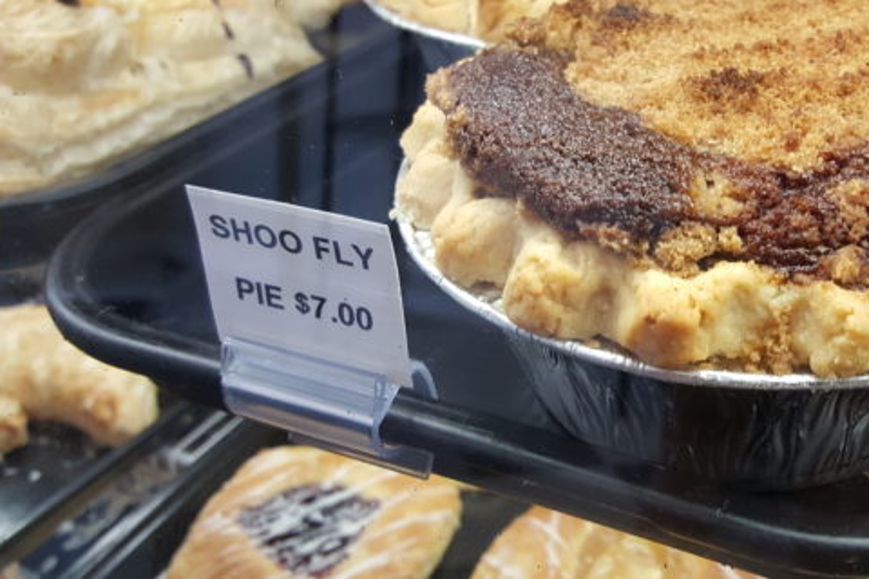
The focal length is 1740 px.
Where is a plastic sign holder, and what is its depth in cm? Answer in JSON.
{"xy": [310, 324], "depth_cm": 36.9}
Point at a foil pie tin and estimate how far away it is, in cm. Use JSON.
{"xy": [712, 404], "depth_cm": 34.8}
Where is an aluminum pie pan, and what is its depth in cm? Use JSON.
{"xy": [650, 371], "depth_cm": 33.8}
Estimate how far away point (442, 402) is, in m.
0.378
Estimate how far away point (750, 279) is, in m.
0.334
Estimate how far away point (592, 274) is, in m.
0.343
